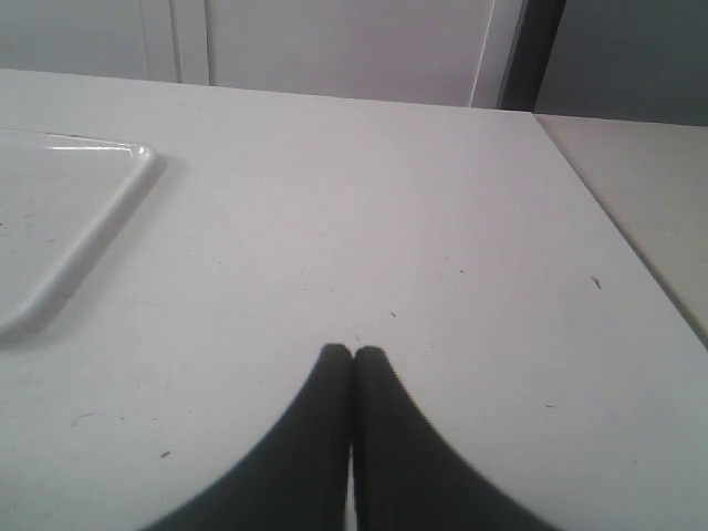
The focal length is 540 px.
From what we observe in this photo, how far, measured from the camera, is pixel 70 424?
28.7cm

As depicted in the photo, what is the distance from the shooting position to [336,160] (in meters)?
0.568

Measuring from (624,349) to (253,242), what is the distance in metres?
0.278

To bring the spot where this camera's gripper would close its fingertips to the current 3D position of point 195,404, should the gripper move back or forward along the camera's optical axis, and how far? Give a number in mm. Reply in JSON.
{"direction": "forward", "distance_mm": 183}

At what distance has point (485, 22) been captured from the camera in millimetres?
1100

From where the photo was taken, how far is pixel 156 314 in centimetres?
35.9

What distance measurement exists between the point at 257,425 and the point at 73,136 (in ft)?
1.274

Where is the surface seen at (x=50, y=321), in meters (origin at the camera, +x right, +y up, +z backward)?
(-0.190, -0.049, -0.346)

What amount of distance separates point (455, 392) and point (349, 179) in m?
0.266

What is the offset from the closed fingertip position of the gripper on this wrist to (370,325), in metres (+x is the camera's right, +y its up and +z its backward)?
(0.012, -0.023, -0.246)

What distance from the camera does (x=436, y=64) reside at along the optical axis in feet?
3.753

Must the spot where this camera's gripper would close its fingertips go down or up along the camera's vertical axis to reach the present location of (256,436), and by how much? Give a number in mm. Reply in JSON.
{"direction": "down", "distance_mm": 70}

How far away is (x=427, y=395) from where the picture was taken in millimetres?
322

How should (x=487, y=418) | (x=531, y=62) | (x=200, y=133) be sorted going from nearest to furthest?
1. (x=487, y=418)
2. (x=200, y=133)
3. (x=531, y=62)

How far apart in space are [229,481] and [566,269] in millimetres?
418

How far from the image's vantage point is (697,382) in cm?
35.1

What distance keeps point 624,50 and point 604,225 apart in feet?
2.223

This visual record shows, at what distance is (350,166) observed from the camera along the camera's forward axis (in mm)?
558

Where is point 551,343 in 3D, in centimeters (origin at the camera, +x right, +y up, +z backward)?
(13.3, -6.7, -36.8)

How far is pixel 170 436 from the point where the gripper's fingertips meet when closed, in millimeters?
203

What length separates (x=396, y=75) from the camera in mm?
1157

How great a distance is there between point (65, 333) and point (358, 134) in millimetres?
387

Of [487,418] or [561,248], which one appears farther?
[561,248]

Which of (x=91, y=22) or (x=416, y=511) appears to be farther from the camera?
(x=91, y=22)

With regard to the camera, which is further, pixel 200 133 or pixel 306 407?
pixel 200 133

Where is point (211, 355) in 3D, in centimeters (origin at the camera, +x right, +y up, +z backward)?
(-8.6, -6.8, -33.4)

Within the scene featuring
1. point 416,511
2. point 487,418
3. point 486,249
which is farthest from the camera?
point 486,249
